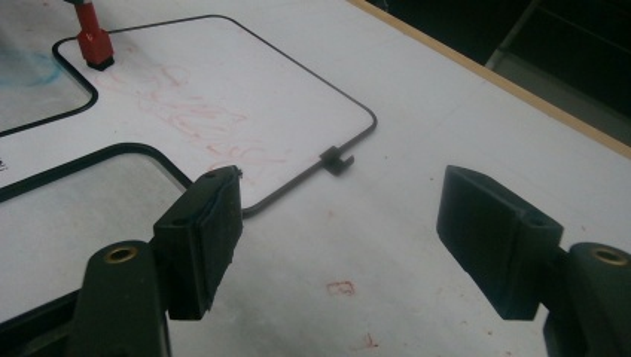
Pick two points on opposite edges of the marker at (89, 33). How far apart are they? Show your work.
Actual span ≈ 1.6 cm
Edges: (78, 37), (103, 30)
Apparent span = √((103 − 78)² + (37 − 30)²) = 26 px
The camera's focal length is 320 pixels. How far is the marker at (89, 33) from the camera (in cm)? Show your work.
Distance from the camera = focal length × actual span / apparent span = 320 × 1.6 / 26 = 19.7 cm
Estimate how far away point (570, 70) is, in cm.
134.4
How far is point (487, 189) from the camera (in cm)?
8.1
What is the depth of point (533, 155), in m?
0.299
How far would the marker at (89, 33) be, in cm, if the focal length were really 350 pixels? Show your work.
Distance from the camera = focal length × actual span / apparent span = 350 × 1.6 / 26 = 21.5 cm
